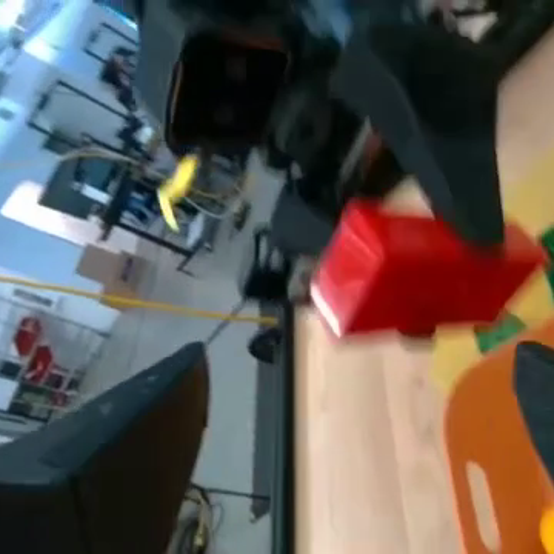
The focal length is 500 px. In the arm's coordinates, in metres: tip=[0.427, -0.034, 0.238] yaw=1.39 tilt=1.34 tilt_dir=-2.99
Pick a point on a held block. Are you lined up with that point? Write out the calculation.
Held block: at (413, 276)
Going straight down, the gripper lands: right of the picture
Offset right in the picture ~ 0.011 m (measured parallel to the ground, though from here the point appears left of the landing spot)
Offset up in the picture ~ 0.024 m
Picture right, in the arm's axes = (cos(yaw), sin(yaw)) = (cos(1.39), sin(1.39)) = (0.180, 0.984)
Picture up, in the arm's axes = (-sin(yaw), cos(yaw)) = (-0.984, 0.180)
Move = offset right * picture right + offset up * picture up = 0.011 * (0.180, 0.984) + 0.024 * (-0.984, 0.180) = (-0.022, 0.015) m
Target = tip + move = (0.427, -0.034) + (-0.022, 0.015) = (0.405, -0.019) m
Length of the move = sqrt((-0.022)**2 + 0.015**2) = 0.027 m
Lined up (within 0.02 m)? 0.027 >= 0.02, so no
